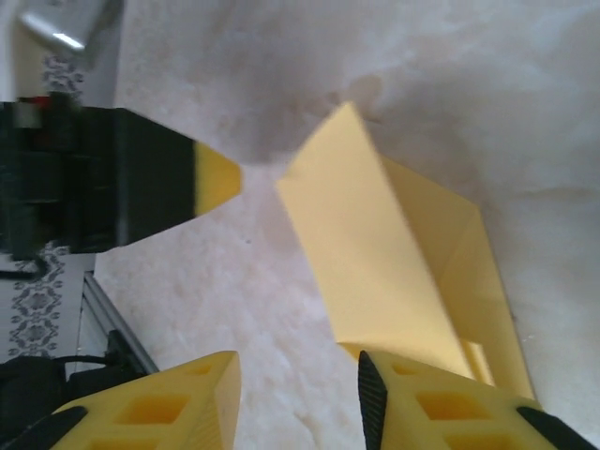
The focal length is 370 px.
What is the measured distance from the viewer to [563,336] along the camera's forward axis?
129 millimetres

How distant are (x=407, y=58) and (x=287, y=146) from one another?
0.10 m

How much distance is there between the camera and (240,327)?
28.2cm

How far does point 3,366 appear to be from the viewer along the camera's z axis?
0.36 metres

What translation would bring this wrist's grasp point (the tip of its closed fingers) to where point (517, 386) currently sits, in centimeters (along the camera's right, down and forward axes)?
(7.9, 2.3, 4.1)

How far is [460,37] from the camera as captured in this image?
16.2 cm

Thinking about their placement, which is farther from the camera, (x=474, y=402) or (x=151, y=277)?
(x=151, y=277)

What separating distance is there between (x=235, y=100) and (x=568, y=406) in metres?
0.28

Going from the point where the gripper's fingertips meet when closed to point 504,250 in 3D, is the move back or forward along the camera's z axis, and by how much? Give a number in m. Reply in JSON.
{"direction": "forward", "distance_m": 0.051}

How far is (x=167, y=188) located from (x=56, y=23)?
0.273 ft

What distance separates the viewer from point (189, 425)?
2.30 inches

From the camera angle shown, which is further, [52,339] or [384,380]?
[52,339]

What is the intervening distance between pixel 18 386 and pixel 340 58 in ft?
1.34

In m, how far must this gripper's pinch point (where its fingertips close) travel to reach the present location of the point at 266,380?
0.18

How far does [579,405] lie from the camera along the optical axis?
0.409 ft

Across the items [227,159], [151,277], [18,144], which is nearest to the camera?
[18,144]

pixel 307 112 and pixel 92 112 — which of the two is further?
pixel 307 112

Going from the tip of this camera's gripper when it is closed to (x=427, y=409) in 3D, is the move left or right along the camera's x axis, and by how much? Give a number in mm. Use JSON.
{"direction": "right", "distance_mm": 24}

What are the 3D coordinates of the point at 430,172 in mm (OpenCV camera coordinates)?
(60, -26, 170)

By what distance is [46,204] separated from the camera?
151 millimetres

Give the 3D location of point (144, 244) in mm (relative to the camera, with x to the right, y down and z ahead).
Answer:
(-187, 18, 444)

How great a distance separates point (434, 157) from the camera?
0.17 meters

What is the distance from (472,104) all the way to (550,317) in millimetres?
91

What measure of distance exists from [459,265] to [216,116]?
0.819 feet

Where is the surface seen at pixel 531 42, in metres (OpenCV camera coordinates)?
(0.089, -0.072, 0.141)

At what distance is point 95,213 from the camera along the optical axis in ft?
0.53

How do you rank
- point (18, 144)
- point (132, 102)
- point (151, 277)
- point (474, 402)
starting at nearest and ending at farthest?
point (474, 402) < point (18, 144) < point (151, 277) < point (132, 102)
